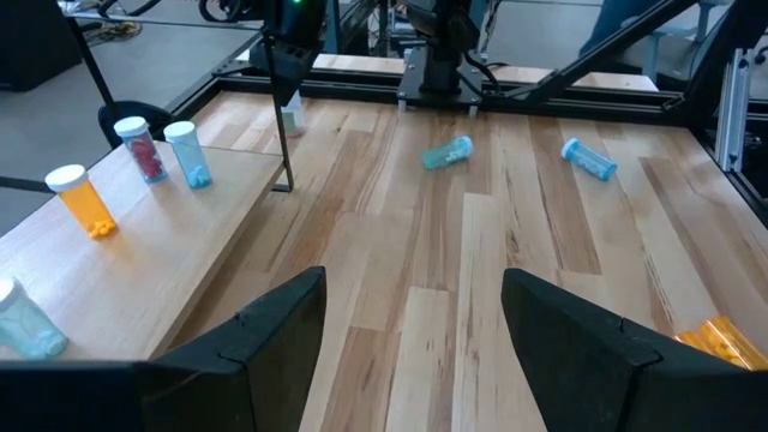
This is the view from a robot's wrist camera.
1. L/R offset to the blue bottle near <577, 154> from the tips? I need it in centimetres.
Just about 22.6 cm to the right.
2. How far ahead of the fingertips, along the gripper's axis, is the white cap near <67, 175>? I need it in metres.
I'd say 0.196 m.
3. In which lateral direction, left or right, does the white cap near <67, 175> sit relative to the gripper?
left
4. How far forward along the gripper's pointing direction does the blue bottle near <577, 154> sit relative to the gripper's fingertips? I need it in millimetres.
The blue bottle near <577, 154> is 383 mm ahead.
